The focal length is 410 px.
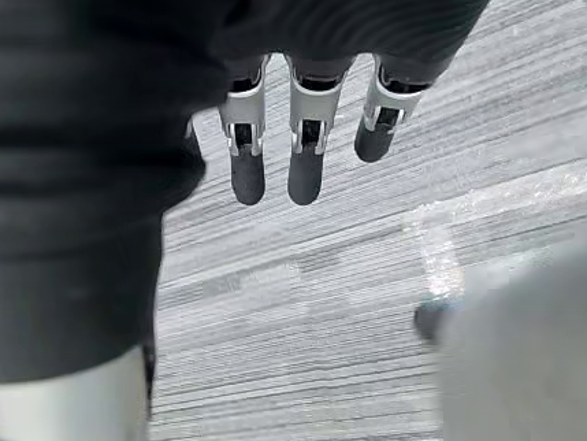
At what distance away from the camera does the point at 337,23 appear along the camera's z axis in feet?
0.251

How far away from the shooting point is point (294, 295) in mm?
619

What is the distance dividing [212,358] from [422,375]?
12.81 inches

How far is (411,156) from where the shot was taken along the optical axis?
0.564 metres

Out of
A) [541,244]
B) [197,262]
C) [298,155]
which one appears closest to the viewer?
[298,155]

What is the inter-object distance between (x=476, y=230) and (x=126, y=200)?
52.8 cm

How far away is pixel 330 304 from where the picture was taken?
0.594 m

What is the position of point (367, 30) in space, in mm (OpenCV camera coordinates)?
(14, -36, 80)

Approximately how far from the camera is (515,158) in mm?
509

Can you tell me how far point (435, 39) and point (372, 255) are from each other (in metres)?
0.501

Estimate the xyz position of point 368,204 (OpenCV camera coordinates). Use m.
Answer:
(0.105, -0.023, 0.584)

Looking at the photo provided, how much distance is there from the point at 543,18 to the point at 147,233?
0.612 metres

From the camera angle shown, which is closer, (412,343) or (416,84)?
(416,84)

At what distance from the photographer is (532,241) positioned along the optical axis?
491 mm

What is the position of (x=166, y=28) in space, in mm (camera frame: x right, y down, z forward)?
(-14, -22, 46)

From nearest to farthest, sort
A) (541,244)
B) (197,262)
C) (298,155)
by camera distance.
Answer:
(298,155) < (541,244) < (197,262)

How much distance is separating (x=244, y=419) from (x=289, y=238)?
28.3cm

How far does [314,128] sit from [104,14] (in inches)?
4.68

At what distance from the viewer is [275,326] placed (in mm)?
627

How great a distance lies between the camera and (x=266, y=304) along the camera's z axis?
63.9 centimetres

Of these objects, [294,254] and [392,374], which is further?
[294,254]

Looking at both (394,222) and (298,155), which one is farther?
(394,222)

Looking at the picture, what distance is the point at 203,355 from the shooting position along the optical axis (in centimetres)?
67.6
